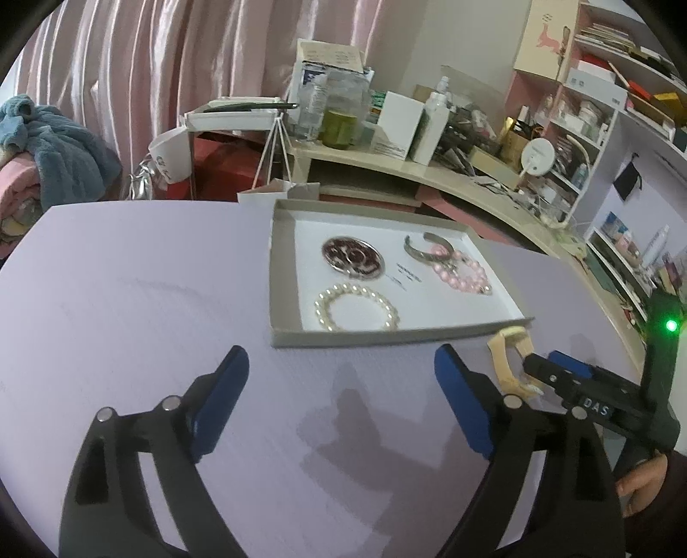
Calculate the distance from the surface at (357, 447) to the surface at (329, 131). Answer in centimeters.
65.3 centimeters
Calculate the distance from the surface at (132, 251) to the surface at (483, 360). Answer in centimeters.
39.3 centimeters
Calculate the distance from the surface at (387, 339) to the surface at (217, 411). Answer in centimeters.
15.9 centimeters
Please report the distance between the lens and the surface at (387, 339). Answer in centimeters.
21.2 centimeters
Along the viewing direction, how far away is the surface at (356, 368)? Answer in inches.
7.8 inches
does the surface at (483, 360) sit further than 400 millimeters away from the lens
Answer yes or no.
no
